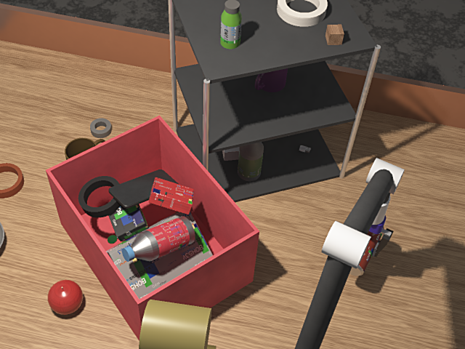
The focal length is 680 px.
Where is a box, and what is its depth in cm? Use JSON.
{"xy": [128, 222], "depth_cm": 154.3}
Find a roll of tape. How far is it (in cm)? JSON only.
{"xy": [99, 123], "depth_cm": 188.8}
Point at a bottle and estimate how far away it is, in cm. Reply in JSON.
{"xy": [250, 161], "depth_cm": 172.2}
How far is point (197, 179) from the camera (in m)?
1.599
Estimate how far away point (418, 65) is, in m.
3.011
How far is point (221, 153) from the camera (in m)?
1.841
